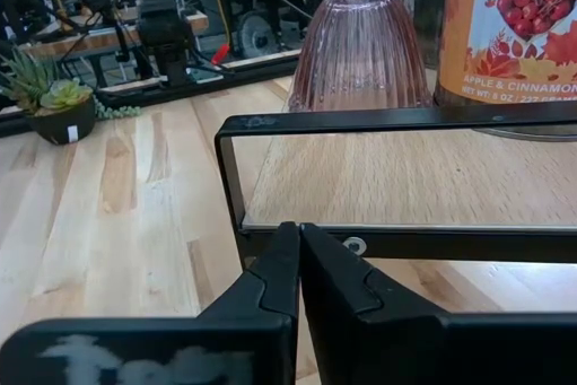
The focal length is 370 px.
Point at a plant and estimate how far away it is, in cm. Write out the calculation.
Location: (32, 78)
Edges: (7, 66), (48, 91)
Size in the image = sqrt((48 - 7)^2 + (91 - 66)^2) = 48 px
Physical size: about 7.3 cm
Depth = focal length * physical size / size in the image = 370 * 7.3 / 48 = 56.3 cm
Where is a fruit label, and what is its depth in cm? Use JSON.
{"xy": [536, 41], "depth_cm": 12.3}
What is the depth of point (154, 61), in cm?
66.5
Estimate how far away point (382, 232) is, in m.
0.12
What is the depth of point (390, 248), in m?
0.12
